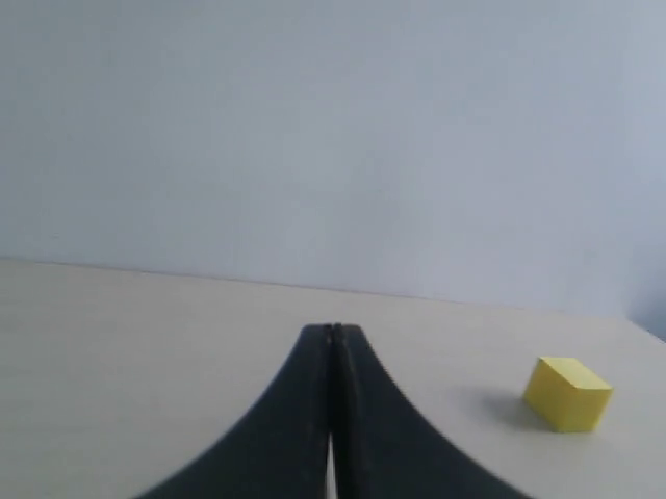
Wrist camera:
The estimated depth of pixel column 232, row 409 from the camera is 46.3 cm.
The estimated depth of pixel column 506, row 290 from the camera is 81.0 cm.
The estimated depth of pixel column 430, row 77 from the camera is 63.8 cm.
The estimated depth of pixel column 613, row 24 from the camera is 66.4 cm.
The estimated depth of pixel column 456, row 370 from the camera is 62.1 cm.
The estimated depth of pixel column 586, row 415 from the camera is 55.0 cm.
The distance separating pixel column 639, row 149 and pixel column 586, row 415 is roughly 41.3 cm.
